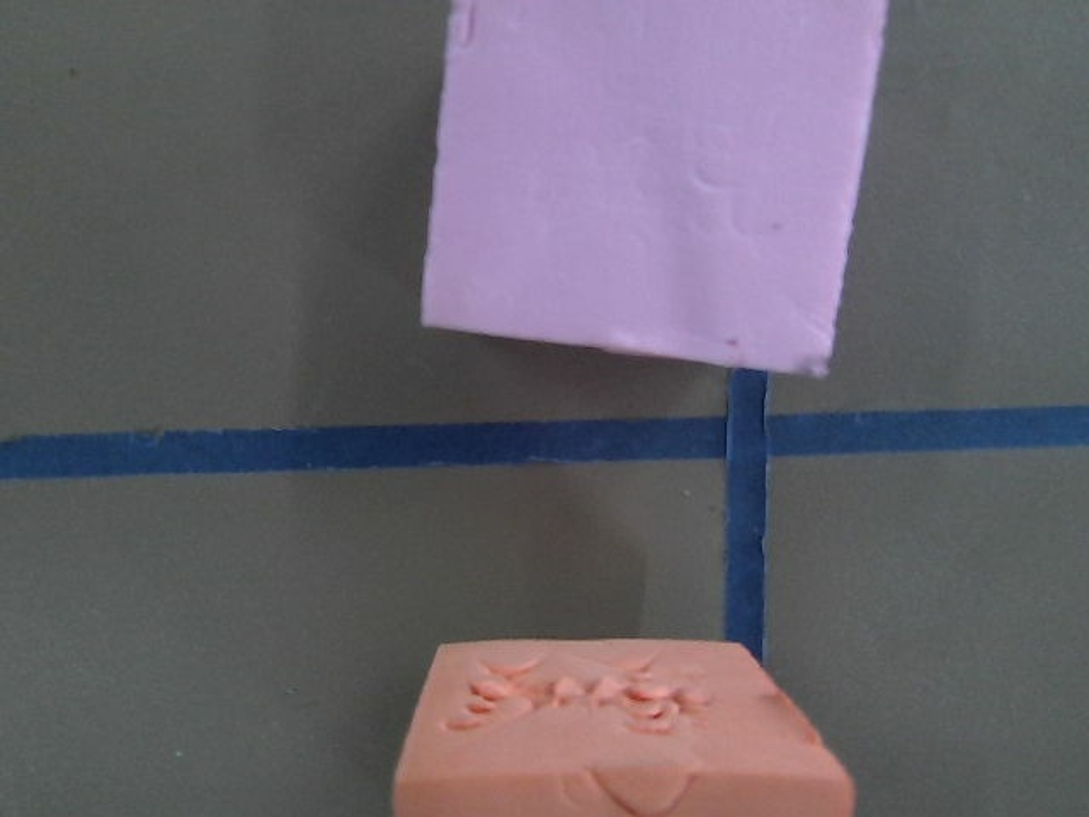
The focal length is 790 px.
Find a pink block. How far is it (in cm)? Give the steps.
Pixel: (649, 171)
Endpoints: (439, 146), (855, 188)
Size in the image = √((855 - 439)² + (188 - 146)²) = 418 px
Actual size ≈ 6.0 cm
Depth = focal length · actual size / size in the image = 790 · 6.0 / 418 = 11.3 cm
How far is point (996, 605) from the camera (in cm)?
18.9
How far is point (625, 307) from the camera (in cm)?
11.5
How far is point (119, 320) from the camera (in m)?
0.167
